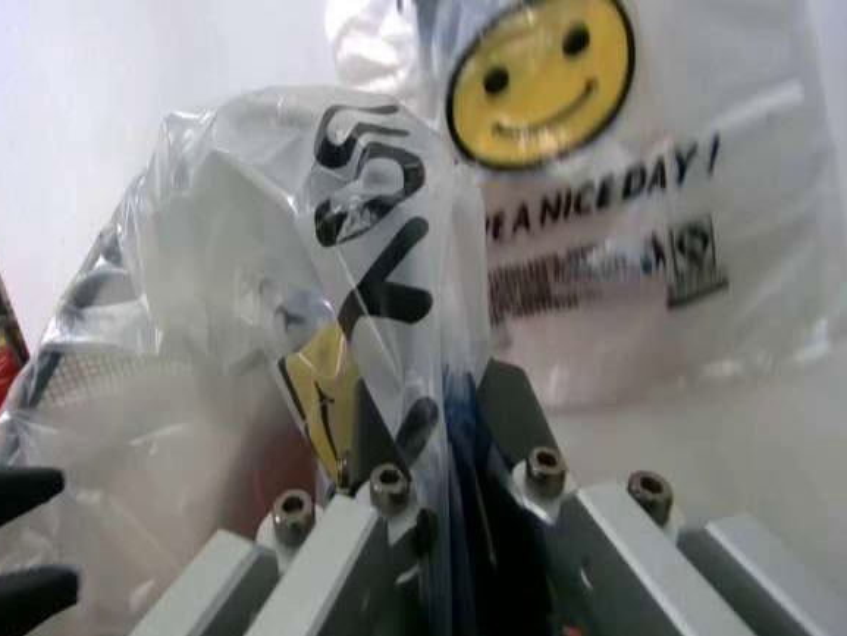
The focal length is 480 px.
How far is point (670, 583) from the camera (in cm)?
6.4
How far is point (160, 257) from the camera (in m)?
0.18
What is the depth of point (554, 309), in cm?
36.9
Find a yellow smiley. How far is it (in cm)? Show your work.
Location: (543, 81)
Opposite edges: (451, 84), (630, 84)
Size in the image = 630 - 451 = 179 px
True size ≈ 11.9 cm
Depth = focal length × true size / size in the image = 480 × 11.9 / 179 = 31.9 cm
